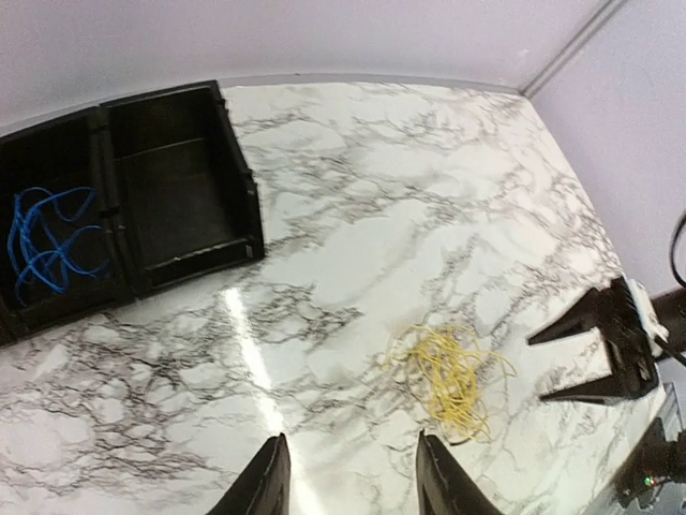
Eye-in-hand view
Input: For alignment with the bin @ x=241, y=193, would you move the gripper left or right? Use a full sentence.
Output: With respect to the fingers, the bin @ x=241, y=193 is located on the left.
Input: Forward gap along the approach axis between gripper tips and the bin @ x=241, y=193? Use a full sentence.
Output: For the fingertips to be even with the bin @ x=241, y=193, the arm must advance 23 centimetres.
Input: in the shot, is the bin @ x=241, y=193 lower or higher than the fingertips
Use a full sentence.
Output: In the shot, the bin @ x=241, y=193 appears higher than the fingertips.
